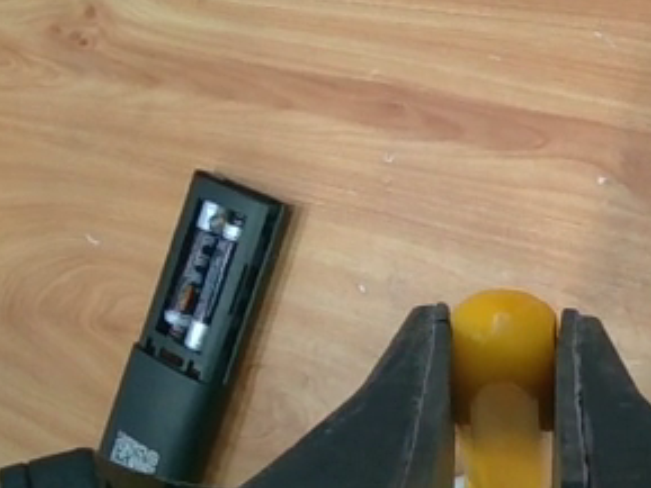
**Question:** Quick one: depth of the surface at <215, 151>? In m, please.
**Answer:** From the viewpoint of this photo, the surface at <215, 151> is 0.337 meters away.

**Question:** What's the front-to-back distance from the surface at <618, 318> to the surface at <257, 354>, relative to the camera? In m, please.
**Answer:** The camera's distance to the surface at <257, 354> is greater than its distance to the surface at <618, 318> by 0.070 meters.

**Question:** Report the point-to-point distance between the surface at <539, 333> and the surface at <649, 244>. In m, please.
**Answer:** The straight-line distance between the surface at <539, 333> and the surface at <649, 244> is 0.133 meters.

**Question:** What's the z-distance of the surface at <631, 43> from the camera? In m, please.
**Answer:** The z-distance from the camera to the surface at <631, 43> is 0.254 meters.

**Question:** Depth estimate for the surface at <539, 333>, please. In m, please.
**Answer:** Looking through the camera, the surface at <539, 333> is about 0.128 meters away.

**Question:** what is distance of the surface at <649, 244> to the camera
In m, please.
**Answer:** The depth at the surface at <649, 244> is 0.247 meters.

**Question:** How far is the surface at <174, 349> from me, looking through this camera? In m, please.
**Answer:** In this image, the depth of the surface at <174, 349> is roughly 0.325 meters.

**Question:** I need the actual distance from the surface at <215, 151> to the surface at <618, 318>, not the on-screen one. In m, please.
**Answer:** Going straight from the surface at <215, 151> to the surface at <618, 318> covers 0.152 meters.

